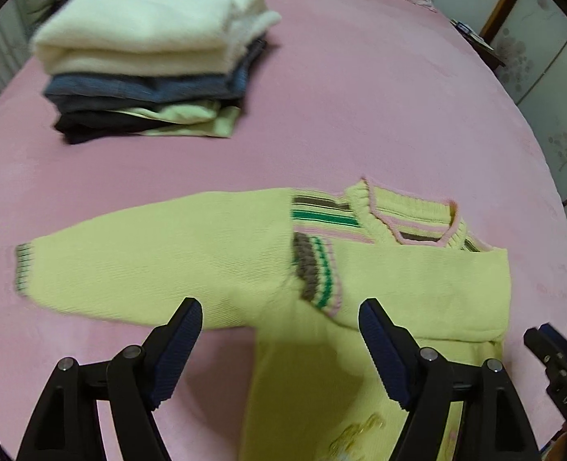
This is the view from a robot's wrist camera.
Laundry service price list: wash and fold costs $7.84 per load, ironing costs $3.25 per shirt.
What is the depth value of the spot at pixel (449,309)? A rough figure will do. About 215 mm.
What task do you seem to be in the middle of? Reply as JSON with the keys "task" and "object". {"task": "folding clothes", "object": "long-sleeved top"}
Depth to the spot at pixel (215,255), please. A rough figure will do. I'd estimate 204 mm.
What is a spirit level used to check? Whether a surface is level or plumb
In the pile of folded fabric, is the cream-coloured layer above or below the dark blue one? Above the dark blue one
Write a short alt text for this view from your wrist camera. A yellow-green top with one sleeve folded across it lies on a pink surface near a stack of folded fabric, with black gripper fingers in front.
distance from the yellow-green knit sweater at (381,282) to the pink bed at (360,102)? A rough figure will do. Estimated: 256 mm.
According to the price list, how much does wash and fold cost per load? Wash and fold costs $7.84 per load.
